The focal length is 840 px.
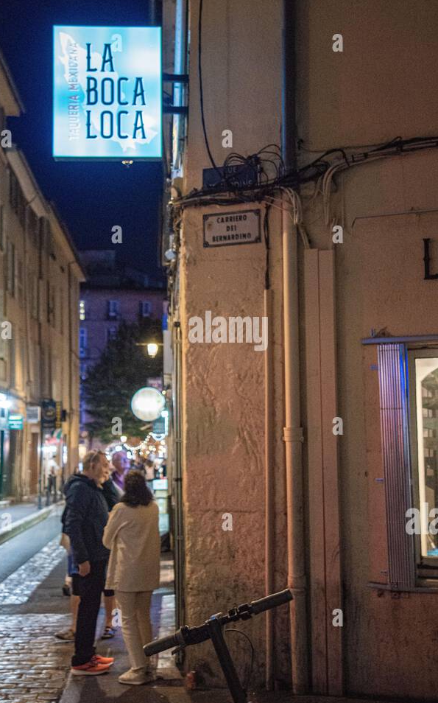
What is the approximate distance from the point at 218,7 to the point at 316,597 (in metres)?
5.15

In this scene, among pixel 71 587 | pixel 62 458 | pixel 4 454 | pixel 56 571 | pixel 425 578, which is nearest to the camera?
pixel 425 578

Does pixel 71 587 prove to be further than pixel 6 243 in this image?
No

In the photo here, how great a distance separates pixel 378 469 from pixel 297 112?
3.07m

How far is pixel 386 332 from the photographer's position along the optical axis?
6.72 m

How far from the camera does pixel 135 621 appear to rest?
7306 millimetres

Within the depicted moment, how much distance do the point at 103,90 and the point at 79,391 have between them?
4855 cm

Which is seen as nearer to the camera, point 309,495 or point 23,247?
point 309,495

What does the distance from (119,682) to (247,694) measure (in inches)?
47.1

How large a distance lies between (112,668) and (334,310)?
3.85 m

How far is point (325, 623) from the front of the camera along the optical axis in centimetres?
658

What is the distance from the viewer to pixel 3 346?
98.3 feet

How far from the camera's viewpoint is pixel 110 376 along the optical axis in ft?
202

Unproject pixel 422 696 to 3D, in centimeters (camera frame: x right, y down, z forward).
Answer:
(156, 264, 637)

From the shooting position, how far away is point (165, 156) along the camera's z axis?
1915cm

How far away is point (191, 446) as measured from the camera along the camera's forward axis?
7057 mm

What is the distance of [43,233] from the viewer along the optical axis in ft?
134

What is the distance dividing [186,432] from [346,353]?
1.50 metres

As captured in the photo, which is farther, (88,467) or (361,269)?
(88,467)

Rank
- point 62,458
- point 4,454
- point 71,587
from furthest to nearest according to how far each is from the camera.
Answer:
point 62,458 > point 4,454 > point 71,587

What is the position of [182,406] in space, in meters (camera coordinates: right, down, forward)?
(-0.34, 0.50, 7.70)

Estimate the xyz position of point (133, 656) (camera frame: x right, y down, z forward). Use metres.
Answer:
(-0.73, 2.60, 7.13)

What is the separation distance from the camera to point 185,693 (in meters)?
6.70
